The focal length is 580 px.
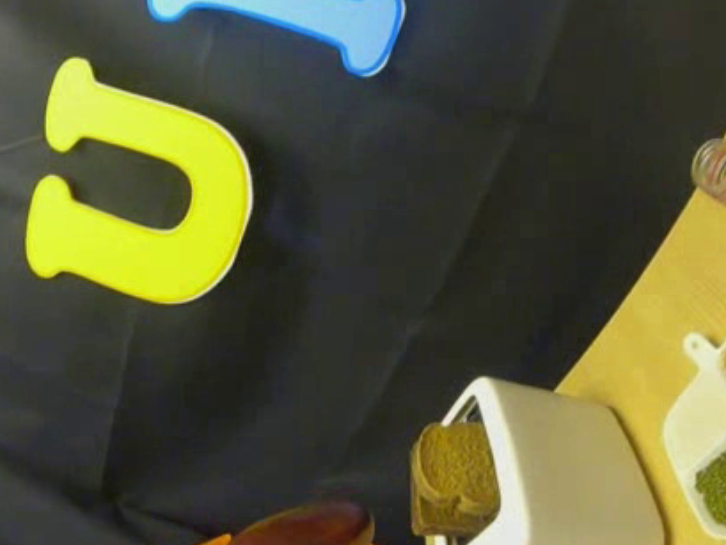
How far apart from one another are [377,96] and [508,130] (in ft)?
0.496

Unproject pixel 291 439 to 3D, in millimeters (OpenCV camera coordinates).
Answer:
(-101, 284, 823)

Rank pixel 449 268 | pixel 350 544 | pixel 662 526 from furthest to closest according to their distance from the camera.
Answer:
pixel 449 268 → pixel 662 526 → pixel 350 544

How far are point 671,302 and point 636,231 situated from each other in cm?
15.1

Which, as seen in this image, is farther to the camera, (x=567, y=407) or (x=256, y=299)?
(x=256, y=299)

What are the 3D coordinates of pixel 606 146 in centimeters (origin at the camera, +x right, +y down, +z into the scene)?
(28.3, -16.3, 60.5)

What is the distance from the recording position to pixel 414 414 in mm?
789

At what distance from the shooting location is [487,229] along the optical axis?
2.186 feet

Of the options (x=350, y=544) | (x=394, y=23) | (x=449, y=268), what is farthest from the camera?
(x=449, y=268)

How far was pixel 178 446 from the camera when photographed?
0.834m

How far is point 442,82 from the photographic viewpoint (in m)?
0.595

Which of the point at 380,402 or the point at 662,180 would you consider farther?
the point at 380,402

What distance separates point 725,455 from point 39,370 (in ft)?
3.015

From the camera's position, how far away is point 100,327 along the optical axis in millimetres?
786

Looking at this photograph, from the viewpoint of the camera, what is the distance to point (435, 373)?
29.85 inches

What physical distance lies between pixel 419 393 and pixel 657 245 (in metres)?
0.387

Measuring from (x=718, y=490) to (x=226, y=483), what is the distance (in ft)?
2.345

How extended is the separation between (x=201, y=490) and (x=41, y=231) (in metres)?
0.524

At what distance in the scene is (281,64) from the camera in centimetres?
60.1

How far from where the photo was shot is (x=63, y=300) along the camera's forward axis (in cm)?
77.5

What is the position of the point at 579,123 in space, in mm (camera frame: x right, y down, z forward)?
(248, -188, 597)

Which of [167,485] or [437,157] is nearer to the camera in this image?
[437,157]

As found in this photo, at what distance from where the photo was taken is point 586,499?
39.8 centimetres
